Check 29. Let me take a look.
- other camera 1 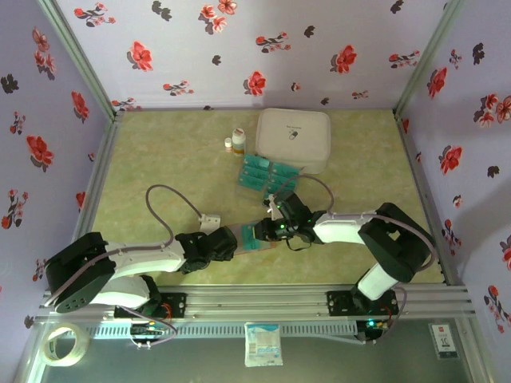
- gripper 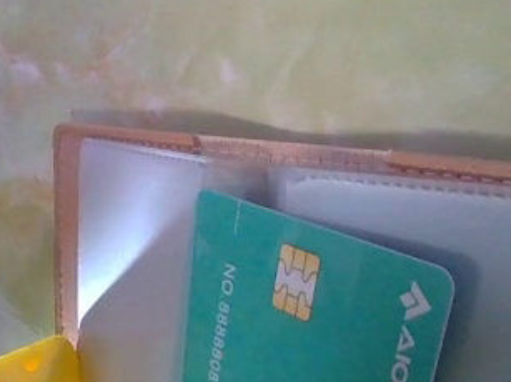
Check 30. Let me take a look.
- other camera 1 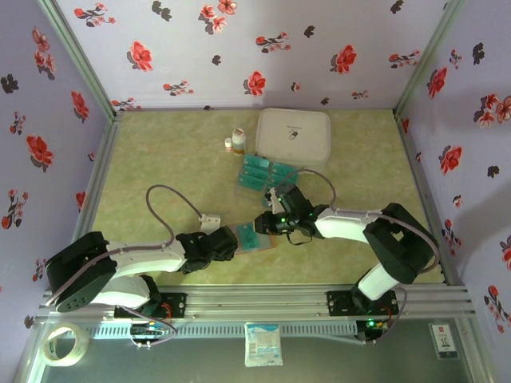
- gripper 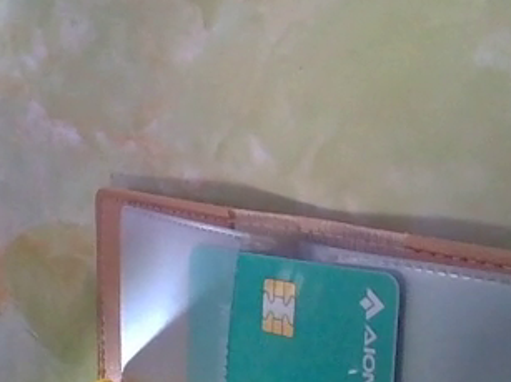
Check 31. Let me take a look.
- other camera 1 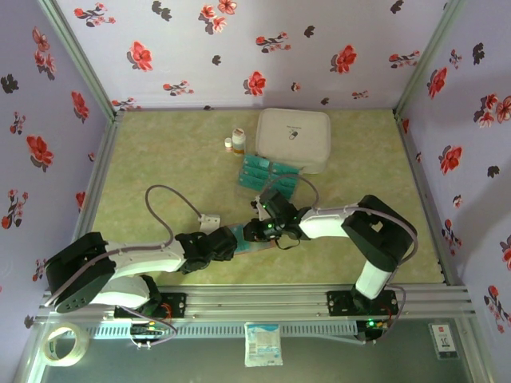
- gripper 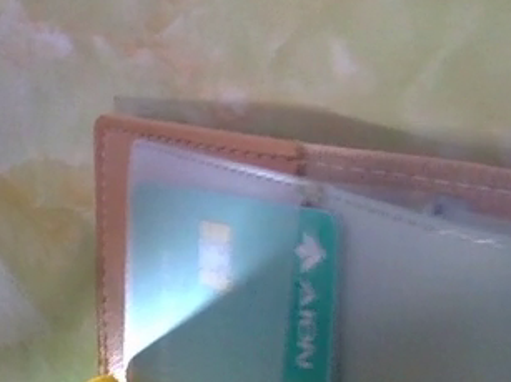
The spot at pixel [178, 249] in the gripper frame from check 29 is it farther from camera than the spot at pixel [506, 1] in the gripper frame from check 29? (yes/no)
Yes.
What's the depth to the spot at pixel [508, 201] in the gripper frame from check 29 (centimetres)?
Approximately 9.1 cm.
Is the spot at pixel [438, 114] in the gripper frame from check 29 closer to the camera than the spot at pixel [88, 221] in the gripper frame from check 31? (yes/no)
Yes.
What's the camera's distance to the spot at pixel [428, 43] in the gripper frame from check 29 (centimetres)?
Approximately 10.2 cm.
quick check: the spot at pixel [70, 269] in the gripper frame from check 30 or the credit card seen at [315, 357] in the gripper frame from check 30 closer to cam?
The credit card seen at [315, 357] in the gripper frame from check 30.
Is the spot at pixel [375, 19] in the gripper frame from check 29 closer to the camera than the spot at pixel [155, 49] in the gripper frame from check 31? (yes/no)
Yes.
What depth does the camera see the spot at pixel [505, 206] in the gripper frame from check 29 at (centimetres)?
Approximately 9.1 cm.
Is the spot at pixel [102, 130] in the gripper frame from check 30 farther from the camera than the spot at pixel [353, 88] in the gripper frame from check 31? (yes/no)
Yes.
